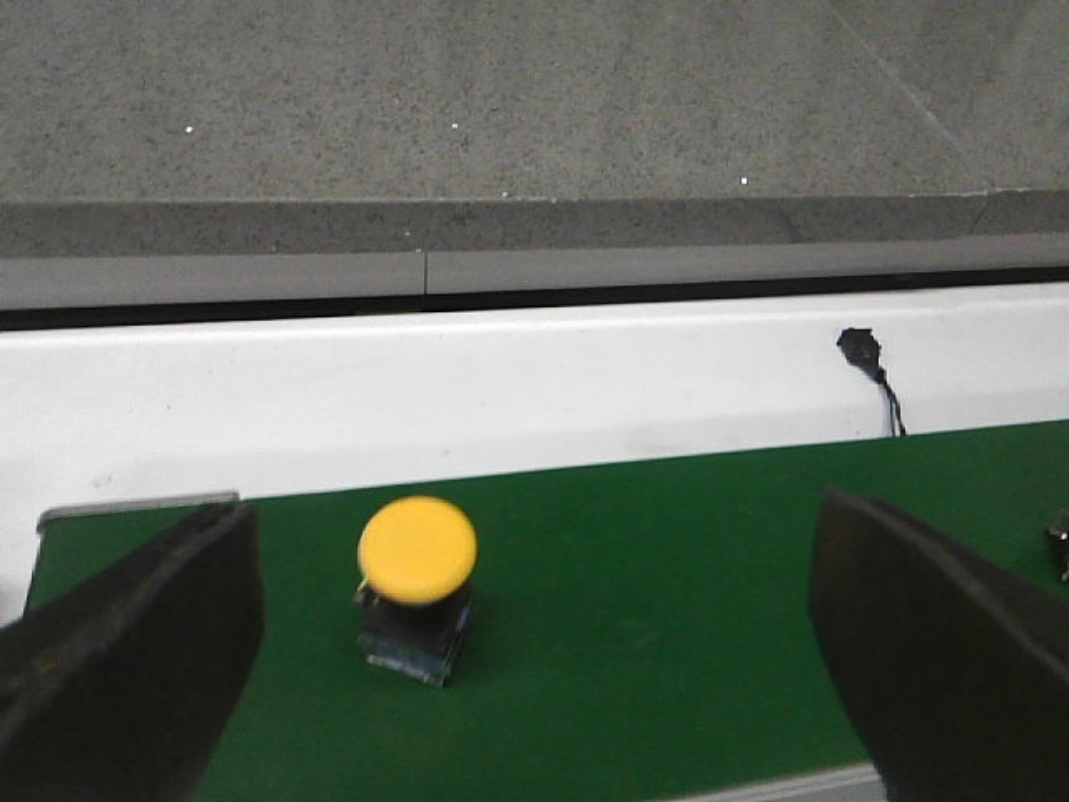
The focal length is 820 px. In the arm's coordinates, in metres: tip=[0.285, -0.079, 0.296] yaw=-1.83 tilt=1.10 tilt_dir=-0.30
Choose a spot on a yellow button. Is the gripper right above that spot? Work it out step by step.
Yellow button: at (416, 585)
Spot straight below the gripper: below the picture
Gap right in the picture ≈ -0.021 m
Gap up in the picture ≈ 0.071 m
Picture right, in the arm's axes = (cos(yaw), sin(yaw)) = (cos(-1.83), sin(-1.83)) = (-0.256, -0.967)
Picture up, in the arm's axes = (-sin(yaw), cos(yaw)) = (0.967, -0.256)
Move = gap right × picture right + gap up × picture up = -0.021 × (-0.256, -0.967) + 0.071 × (0.967, -0.256) = (0.074, 0.002) m
New position = tip + move = (0.285, -0.079) + (0.074, 0.002) = (0.359, -0.077) m
Length of the move = √(0.074² + 0.002²) = 0.074 m
Lined up (within 0.02 m)? 0.074 ≥ 0.02, so no
